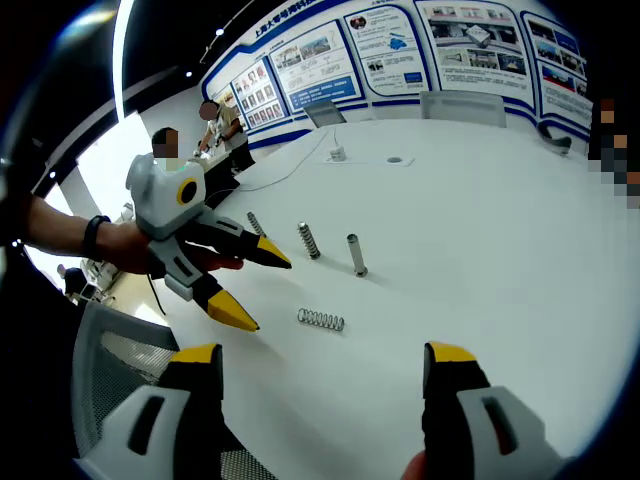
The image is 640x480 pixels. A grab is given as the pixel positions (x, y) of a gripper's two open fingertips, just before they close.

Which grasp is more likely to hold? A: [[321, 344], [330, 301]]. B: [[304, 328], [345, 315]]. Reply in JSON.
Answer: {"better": "A", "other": "slips"}

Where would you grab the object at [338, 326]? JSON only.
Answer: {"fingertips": [[290, 306], [356, 334]]}

